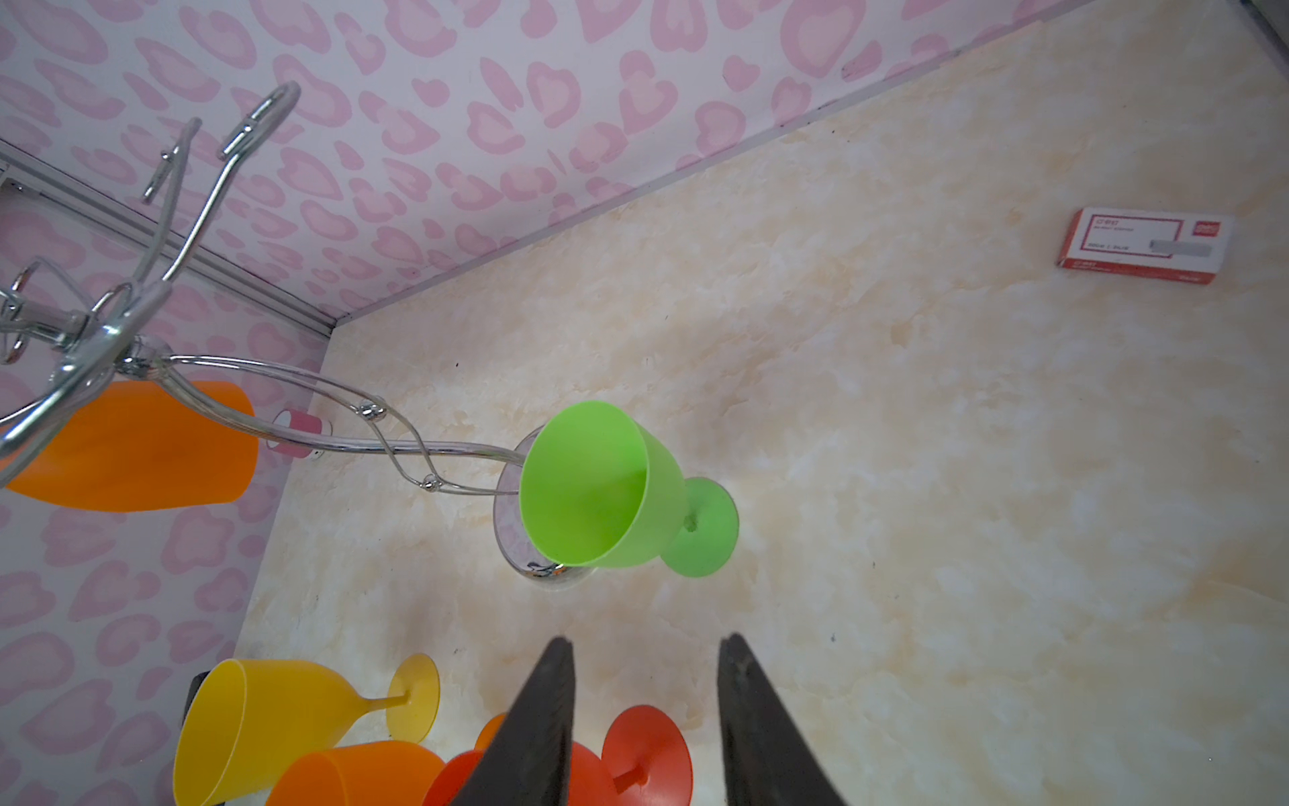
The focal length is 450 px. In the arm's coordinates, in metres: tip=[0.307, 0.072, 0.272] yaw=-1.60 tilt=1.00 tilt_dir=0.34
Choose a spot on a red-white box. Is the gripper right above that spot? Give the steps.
Red-white box: pixel (1143, 244)
Spot straight below the gripper: (824, 638)
Error right in the picture: about 0.230 m
Error up in the picture: about 0.212 m
Picture right, in the arm's axes = (cos(yaw), sin(yaw)) = (cos(-1.60), sin(-1.60)) = (-0.029, -1.000)
Picture up, in the arm's axes = (-sin(yaw), cos(yaw)) = (1.000, -0.029)
Move = error right * picture right + error up * picture up = 0.230 * (-0.029, -1.000) + 0.212 * (1.000, -0.029) = (0.205, -0.236) m
Target = tip + move = (0.307, 0.072) + (0.205, -0.236) = (0.512, -0.164) m
Length of the move = sqrt(0.205^2 + (-0.236)^2) = 0.313 m
Lined up (within 0.02 m)? 0.313 >= 0.02, so no
